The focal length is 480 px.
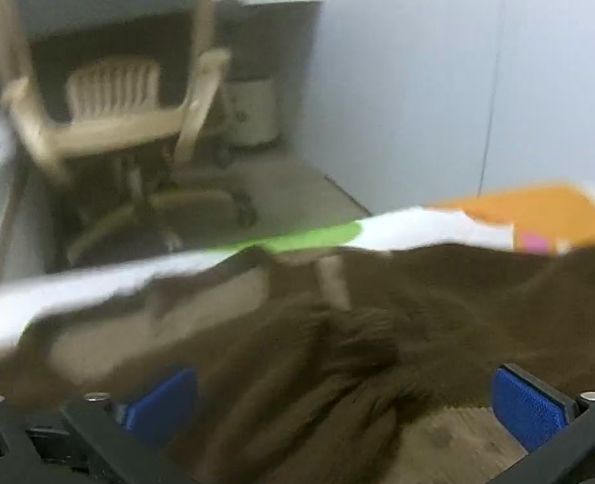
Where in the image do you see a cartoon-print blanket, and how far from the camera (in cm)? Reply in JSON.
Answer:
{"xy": [535, 211], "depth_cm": 36.0}

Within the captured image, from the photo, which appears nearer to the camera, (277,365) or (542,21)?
(277,365)

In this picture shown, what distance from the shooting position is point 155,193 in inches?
50.47

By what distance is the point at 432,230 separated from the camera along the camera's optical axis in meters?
0.335

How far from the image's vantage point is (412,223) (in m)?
0.344

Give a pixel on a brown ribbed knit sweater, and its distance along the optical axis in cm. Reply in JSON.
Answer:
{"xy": [341, 335], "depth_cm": 21.2}

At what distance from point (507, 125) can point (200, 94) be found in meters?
0.612

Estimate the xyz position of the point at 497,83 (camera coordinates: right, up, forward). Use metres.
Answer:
(0.375, 0.305, 0.822)

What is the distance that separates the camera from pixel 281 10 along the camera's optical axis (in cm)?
162.3

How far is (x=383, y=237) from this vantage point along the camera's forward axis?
0.330 metres

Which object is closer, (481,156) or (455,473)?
(455,473)

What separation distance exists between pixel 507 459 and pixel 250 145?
1750mm

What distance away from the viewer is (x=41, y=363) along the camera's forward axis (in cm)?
22.2

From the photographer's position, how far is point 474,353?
0.227 meters

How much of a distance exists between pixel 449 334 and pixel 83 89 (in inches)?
35.56

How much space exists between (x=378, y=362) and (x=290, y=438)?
5.5 cm

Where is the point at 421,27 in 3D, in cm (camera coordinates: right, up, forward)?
(27.0, 48.4, 97.9)

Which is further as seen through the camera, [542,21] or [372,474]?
[542,21]

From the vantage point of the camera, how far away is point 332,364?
0.679 feet
